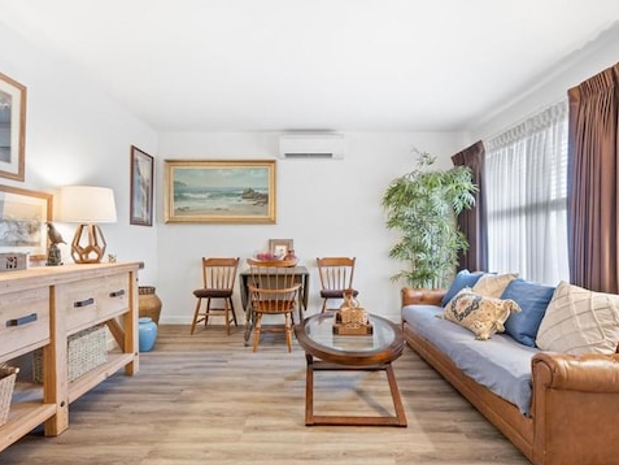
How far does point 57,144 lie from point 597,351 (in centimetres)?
384

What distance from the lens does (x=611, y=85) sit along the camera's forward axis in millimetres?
2196

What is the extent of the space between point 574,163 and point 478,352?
1.60 m

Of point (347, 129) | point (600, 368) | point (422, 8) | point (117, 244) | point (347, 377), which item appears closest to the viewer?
point (600, 368)

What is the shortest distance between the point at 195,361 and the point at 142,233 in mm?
1822

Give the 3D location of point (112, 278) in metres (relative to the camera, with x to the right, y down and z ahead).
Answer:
(-1.44, 0.34, 2.40)

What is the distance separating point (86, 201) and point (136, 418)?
157cm

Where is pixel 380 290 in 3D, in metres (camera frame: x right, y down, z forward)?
(0.95, 0.78, 4.43)

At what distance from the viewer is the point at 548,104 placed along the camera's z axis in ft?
9.66

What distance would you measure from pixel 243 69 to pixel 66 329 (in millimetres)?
2235

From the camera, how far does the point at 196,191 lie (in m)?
4.39

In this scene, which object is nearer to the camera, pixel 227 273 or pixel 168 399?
pixel 168 399

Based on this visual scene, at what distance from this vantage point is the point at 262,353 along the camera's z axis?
3.21 m

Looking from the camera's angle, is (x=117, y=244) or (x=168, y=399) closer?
(x=168, y=399)

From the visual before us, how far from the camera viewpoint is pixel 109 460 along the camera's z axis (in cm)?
161

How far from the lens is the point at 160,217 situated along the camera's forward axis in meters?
4.38

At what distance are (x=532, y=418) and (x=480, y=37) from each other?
7.71 feet

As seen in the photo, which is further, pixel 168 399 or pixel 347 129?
pixel 347 129

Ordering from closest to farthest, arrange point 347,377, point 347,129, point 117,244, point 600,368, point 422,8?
point 600,368, point 422,8, point 347,377, point 117,244, point 347,129

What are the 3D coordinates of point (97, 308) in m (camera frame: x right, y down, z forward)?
(-1.42, 0.51, 2.20)

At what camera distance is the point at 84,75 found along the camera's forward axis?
9.46 feet

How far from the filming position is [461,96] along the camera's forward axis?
132 inches

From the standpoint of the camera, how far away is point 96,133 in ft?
10.1
